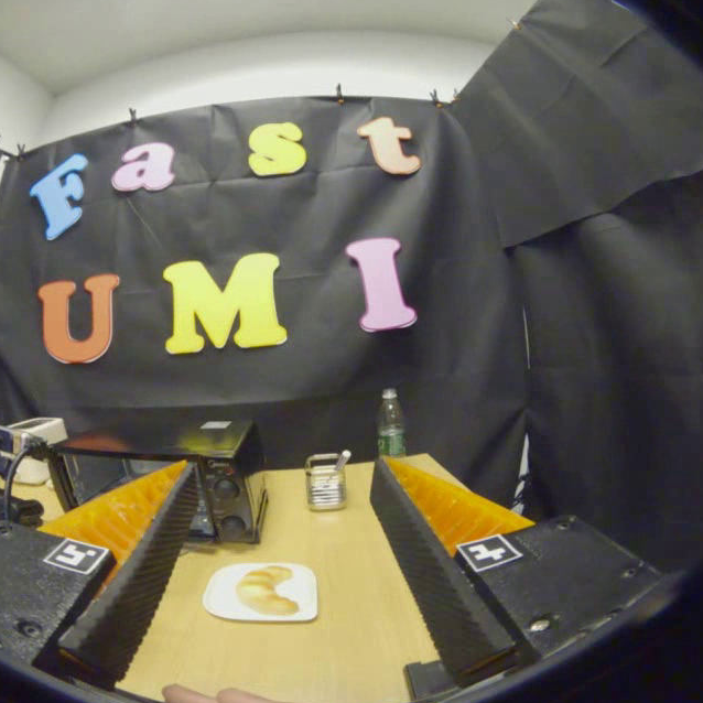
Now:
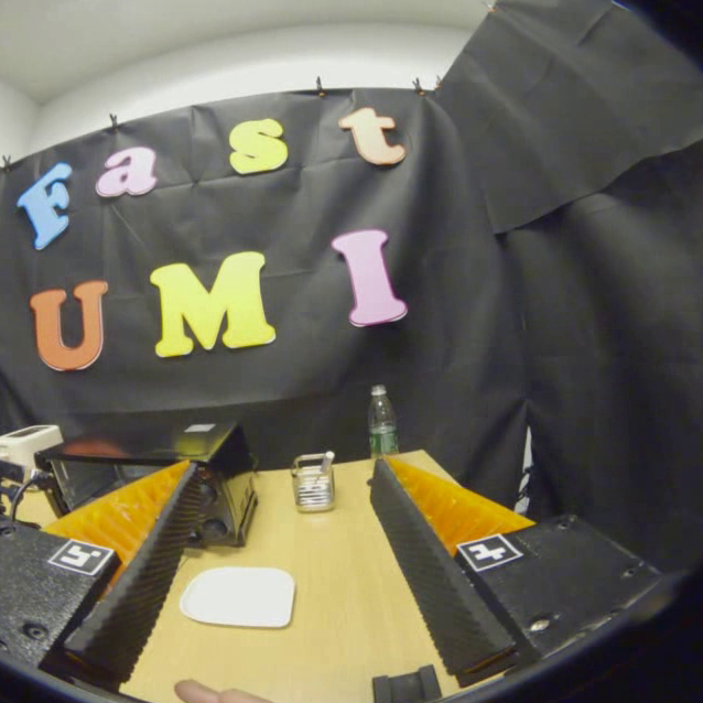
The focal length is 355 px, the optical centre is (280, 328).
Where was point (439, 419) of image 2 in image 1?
[442, 424]
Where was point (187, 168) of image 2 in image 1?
[205, 166]
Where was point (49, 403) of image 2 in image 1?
[52, 396]
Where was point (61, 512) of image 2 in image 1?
[68, 507]
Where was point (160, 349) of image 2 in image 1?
[170, 346]
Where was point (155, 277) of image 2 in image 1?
[169, 273]
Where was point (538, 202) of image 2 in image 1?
[547, 218]
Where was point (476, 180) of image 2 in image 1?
[488, 193]
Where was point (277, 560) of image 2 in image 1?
[293, 556]
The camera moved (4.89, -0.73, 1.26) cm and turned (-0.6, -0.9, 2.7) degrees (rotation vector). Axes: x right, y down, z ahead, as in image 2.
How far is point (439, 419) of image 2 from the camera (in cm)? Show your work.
Match in image 1: (442, 424)
Lens distortion: too large to triangulate
Depth ~ 90.4 cm
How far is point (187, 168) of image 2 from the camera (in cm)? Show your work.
Match in image 1: (205, 166)
Lens distortion: too large to triangulate
Depth ~ 104.7 cm
